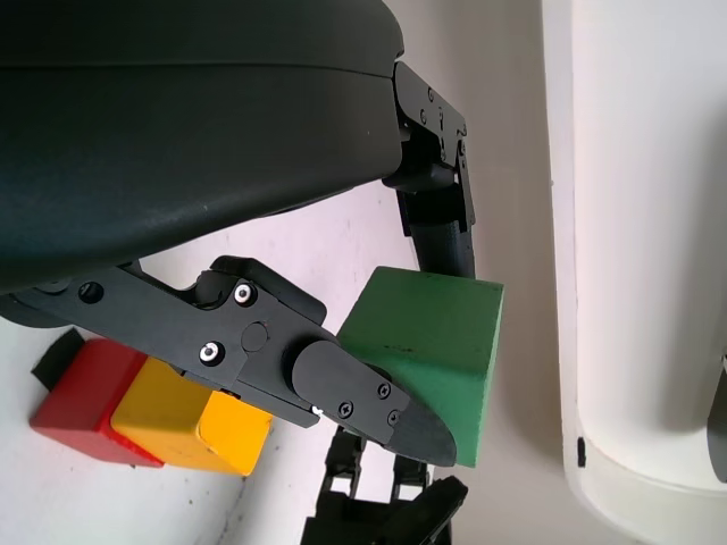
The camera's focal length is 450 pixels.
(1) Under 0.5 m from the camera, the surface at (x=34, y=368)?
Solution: yes
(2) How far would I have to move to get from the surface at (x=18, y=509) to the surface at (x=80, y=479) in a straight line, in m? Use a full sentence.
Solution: The segment joining the surface at (x=18, y=509) and the surface at (x=80, y=479) has a length of 0.028 m.
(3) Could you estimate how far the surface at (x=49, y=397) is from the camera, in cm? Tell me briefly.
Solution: The surface at (x=49, y=397) sits 21.7 cm from the camera.
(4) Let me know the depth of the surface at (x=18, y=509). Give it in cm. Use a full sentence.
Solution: The camera sees the surface at (x=18, y=509) at a depth of 21.0 cm.
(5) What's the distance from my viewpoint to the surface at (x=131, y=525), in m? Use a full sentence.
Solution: The camera is separated from the surface at (x=131, y=525) by 0.261 m.
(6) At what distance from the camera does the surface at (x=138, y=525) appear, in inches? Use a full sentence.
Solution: The surface at (x=138, y=525) has a depth from the camera of 10.4 in.
